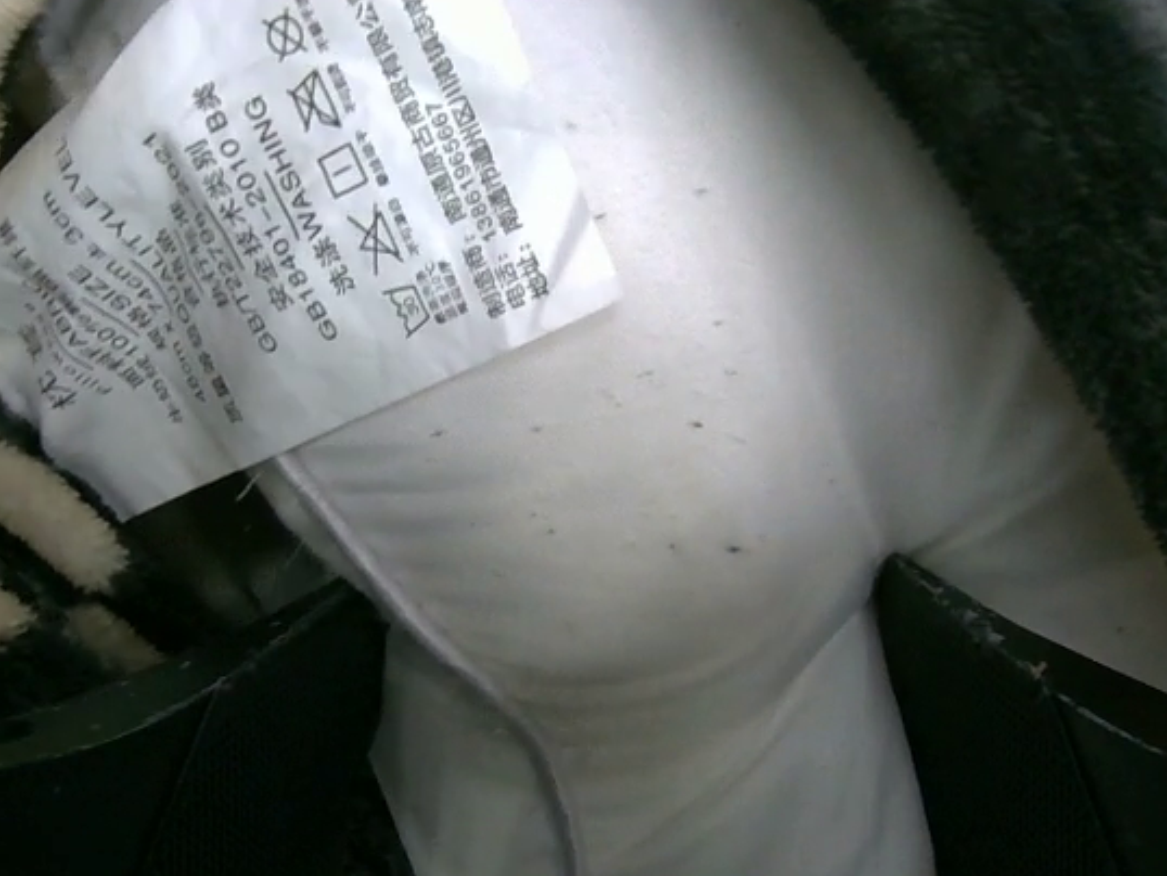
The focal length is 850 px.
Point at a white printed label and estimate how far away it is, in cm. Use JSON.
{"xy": [293, 217], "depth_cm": 10.6}
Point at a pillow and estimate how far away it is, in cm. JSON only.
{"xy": [703, 497], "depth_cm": 11.6}
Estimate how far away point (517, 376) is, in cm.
11.1
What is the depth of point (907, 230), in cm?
12.3
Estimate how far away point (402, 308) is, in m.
0.108
